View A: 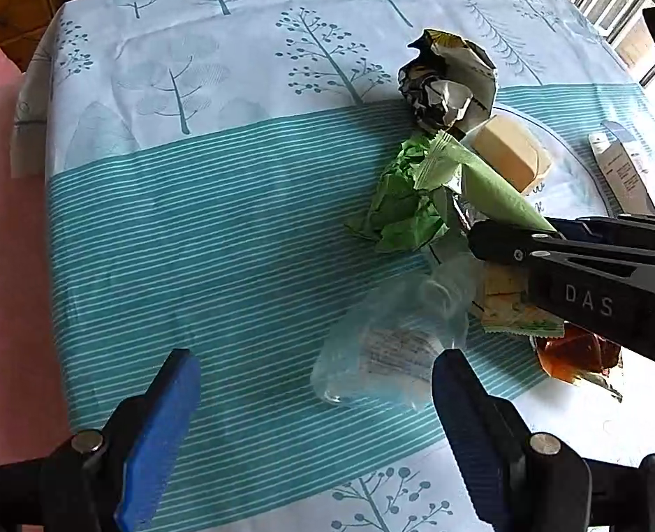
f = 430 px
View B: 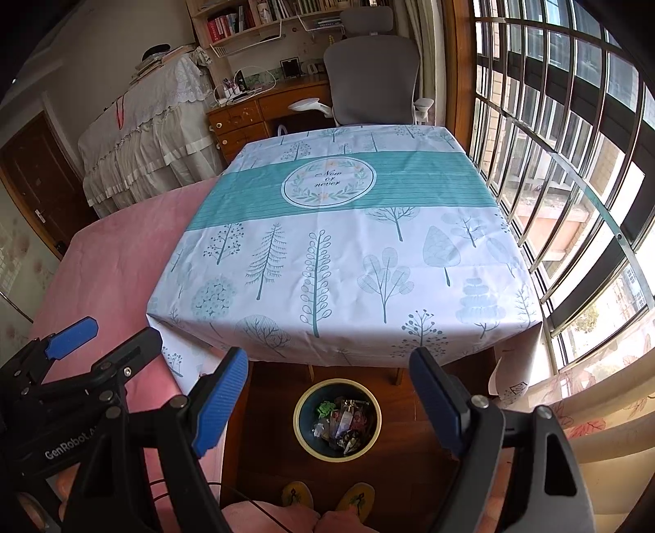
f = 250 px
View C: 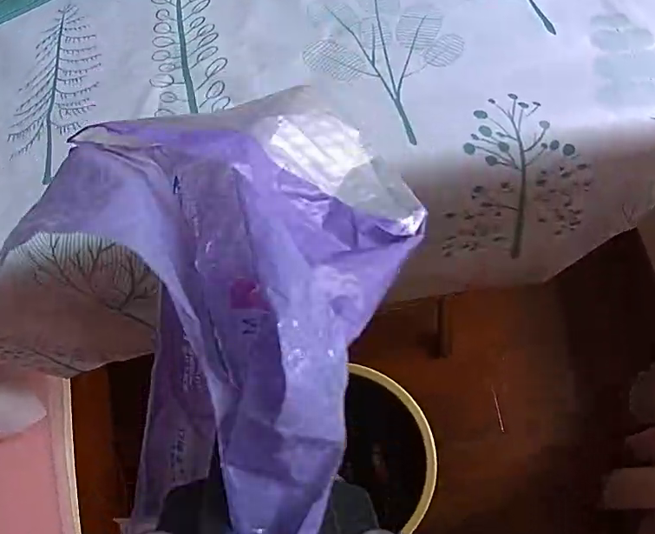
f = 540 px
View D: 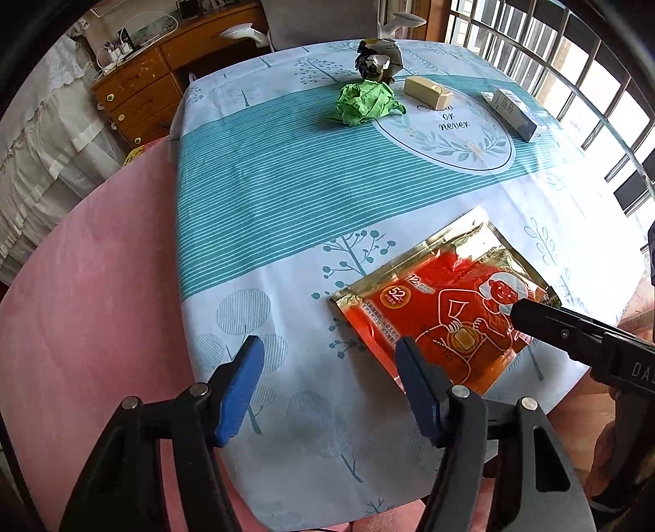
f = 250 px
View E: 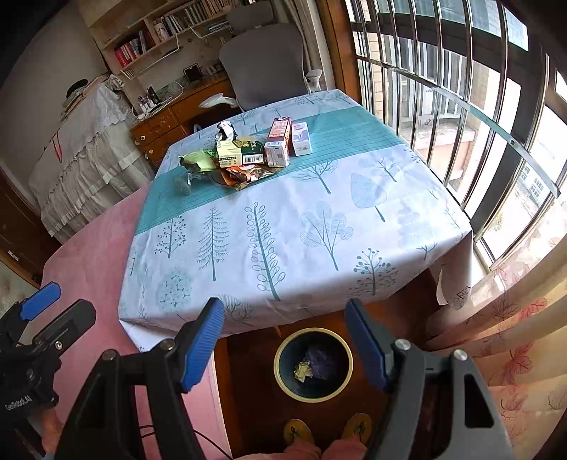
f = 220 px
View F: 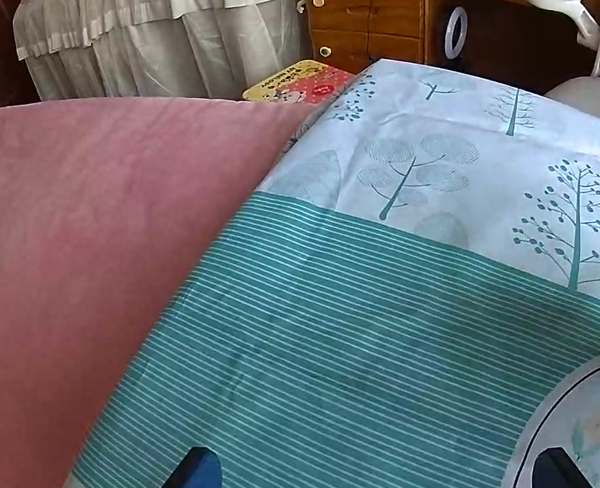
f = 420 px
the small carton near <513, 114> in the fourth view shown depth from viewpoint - 225 mm.
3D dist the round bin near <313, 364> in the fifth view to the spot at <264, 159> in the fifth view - 718 mm.
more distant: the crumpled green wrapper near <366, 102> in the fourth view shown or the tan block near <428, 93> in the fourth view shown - The tan block.
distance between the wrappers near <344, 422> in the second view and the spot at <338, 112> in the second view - 1374 mm.
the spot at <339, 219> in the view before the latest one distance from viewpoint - 315 mm.
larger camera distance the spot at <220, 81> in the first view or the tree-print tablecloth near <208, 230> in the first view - The spot at <220, 81> in the first view.
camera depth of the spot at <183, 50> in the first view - 293 mm.
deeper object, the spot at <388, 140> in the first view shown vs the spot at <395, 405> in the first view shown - The spot at <388, 140> in the first view shown.
